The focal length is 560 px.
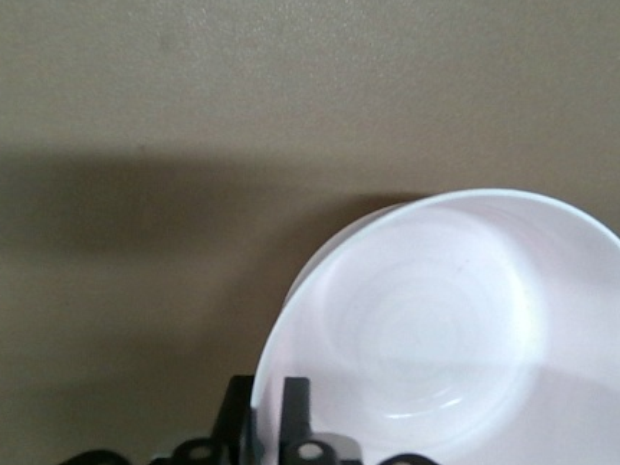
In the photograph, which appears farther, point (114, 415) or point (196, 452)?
point (114, 415)

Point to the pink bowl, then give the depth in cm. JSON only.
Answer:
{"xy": [473, 351], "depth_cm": 19.3}

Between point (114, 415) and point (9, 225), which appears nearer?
point (9, 225)

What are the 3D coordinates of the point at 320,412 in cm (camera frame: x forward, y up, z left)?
(18.6, -5.8, -0.3)

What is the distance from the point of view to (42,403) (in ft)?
0.581

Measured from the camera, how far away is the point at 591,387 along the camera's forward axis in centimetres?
17.8

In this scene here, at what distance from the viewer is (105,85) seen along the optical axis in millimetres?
156

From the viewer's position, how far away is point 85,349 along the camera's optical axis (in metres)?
0.175

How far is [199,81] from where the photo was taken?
15.9cm

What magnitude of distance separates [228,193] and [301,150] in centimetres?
2.6

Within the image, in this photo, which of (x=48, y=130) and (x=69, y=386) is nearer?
(x=48, y=130)

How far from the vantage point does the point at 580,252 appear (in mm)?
163

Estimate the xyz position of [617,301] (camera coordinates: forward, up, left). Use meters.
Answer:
(0.165, -0.020, -0.091)

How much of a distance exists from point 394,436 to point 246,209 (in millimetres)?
94

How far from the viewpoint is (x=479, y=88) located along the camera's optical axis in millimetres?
173

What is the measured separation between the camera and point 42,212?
0.162 metres

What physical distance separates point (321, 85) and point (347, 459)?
0.335 feet
